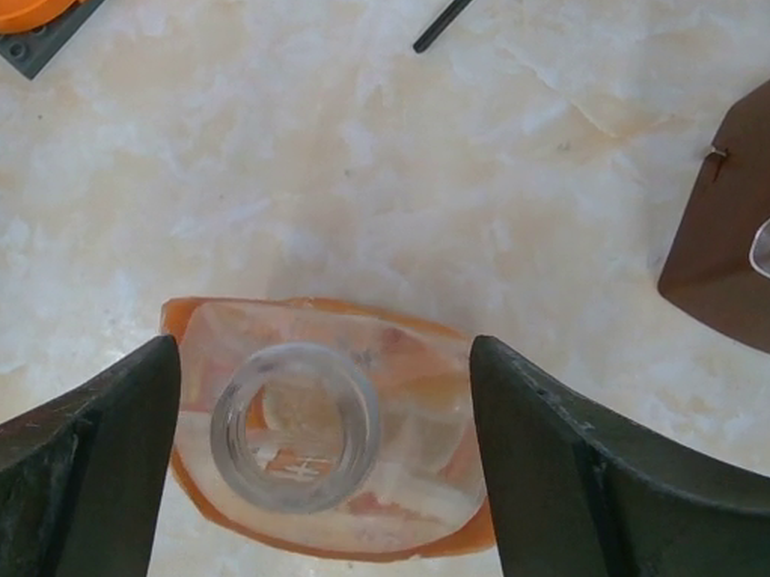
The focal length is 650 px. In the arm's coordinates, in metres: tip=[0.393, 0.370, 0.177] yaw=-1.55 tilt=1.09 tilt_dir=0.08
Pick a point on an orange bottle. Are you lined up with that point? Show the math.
Orange bottle: at (326, 449)
Going straight down, the gripper lands at: (325, 348)
Offset right in the picture ≈ 0.001 m
Offset up in the picture ≈ -0.023 m
Picture right, in the arm's axes = (cos(yaw), sin(yaw)) = (cos(-1.55), sin(-1.55)) = (0.021, -1.000)
Picture up, in the arm's axes = (-sin(yaw), cos(yaw)) = (1.000, 0.021)
Move = offset right × picture right + offset up × picture up = 0.001 × (0.021, -1.000) + (-0.023) × (1.000, 0.021) = (-0.023, -0.001) m
Goal = tip + move = (0.393, 0.370) + (-0.023, -0.001) = (0.370, 0.369) m
Length of the move = √((-0.023)² + (-0.001)²) = 0.023 m
Lined up (within 0.02 m)? 0.023 ≥ 0.02, so no
